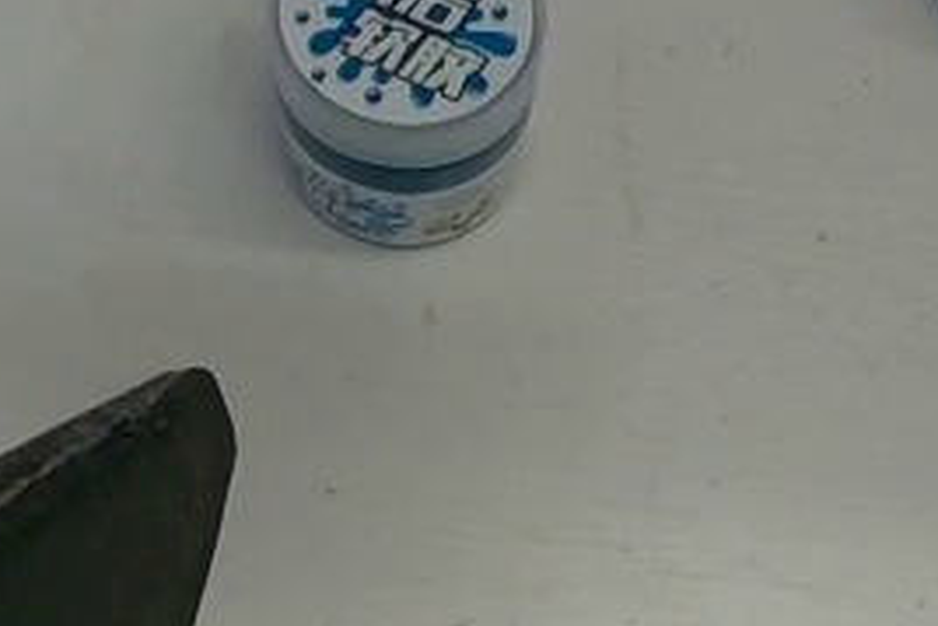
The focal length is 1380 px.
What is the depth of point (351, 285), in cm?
36.3
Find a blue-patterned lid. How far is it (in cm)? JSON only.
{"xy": [411, 15], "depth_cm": 31.6}
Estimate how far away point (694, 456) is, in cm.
36.2
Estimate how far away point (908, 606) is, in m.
0.357
